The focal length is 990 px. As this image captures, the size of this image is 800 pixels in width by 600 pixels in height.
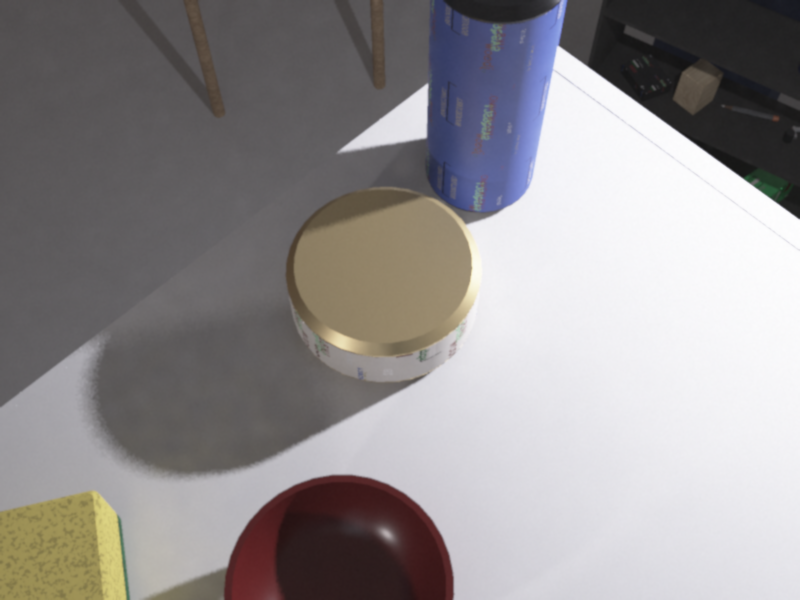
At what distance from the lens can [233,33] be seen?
2.423 meters

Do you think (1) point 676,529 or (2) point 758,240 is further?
(2) point 758,240

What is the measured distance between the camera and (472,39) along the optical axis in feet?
1.236

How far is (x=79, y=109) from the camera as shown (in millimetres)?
2313

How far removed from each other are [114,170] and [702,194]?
1.927 meters

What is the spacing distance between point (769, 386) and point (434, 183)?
0.178 metres

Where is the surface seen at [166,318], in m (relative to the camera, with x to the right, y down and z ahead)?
(-0.107, 0.008, 0.455)

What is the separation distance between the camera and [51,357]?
2.007 m

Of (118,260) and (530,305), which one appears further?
(118,260)

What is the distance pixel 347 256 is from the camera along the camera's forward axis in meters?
0.429

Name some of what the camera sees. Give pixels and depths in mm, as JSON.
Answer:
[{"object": "can", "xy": [384, 284], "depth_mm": 422}]

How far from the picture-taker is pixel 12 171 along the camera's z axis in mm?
2229

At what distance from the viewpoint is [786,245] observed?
472 mm

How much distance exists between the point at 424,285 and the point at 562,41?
211.2cm

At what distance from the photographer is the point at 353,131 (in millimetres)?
2277

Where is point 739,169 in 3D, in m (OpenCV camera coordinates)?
(0.755, -0.290, 2.210)

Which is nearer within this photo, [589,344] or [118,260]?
[589,344]

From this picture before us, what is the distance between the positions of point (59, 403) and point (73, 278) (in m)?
1.748
